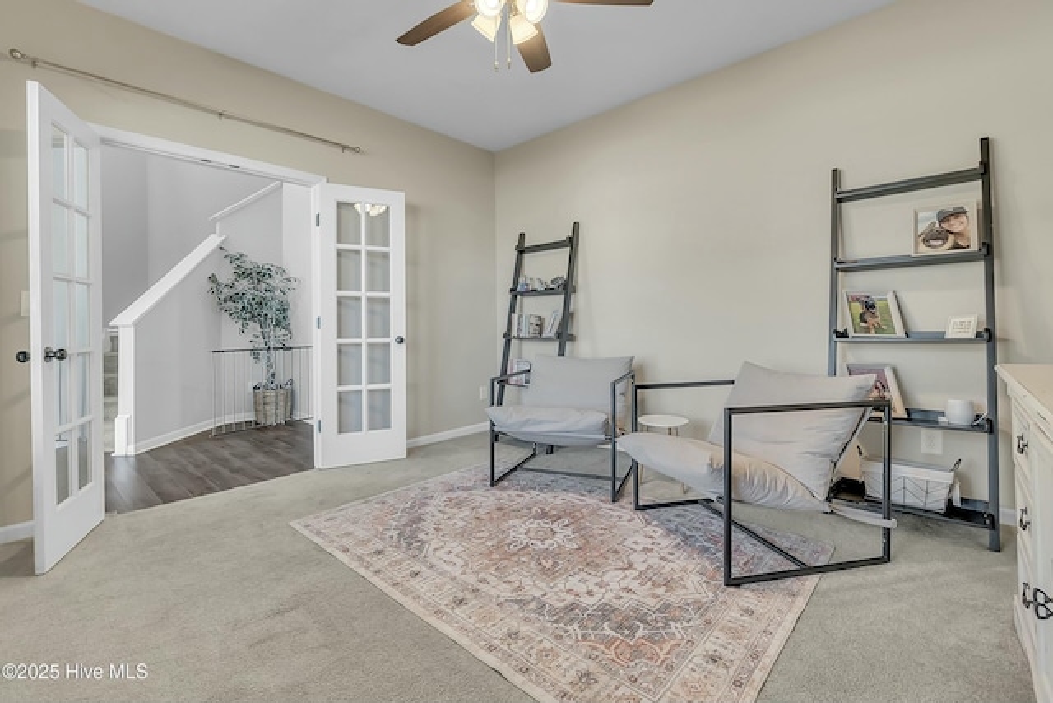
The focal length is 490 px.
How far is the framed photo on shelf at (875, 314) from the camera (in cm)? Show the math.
Endpoints: (846, 314), (901, 314)
True size ≈ 29.4 cm
Size in the image = 901 - 846 = 55 px
Depth = focal length * true size / size in the image = 490 * 29.4 / 55 = 261.9 cm
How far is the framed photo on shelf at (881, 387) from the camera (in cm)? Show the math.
Endpoints: (849, 363), (906, 418)
True size ≈ 41.3 cm
Size in the image = sqrt((906 - 849)^2 + (418 - 363)^2) = 79 px
Depth = focal length * true size / size in the image = 490 * 41.3 / 79 = 256.2 cm
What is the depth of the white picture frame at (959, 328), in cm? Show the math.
Endpoints: (946, 326), (978, 326)
True size ≈ 15.4 cm
Size in the image = 978 - 946 = 32 px
Depth = focal length * true size / size in the image = 490 * 15.4 / 32 = 235.8 cm
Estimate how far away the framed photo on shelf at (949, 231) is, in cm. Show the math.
Endpoints: (913, 228), (979, 228)
True size ≈ 32.3 cm
Size in the image = 979 - 913 = 66 px
Depth = focal length * true size / size in the image = 490 * 32.3 / 66 = 239.8 cm
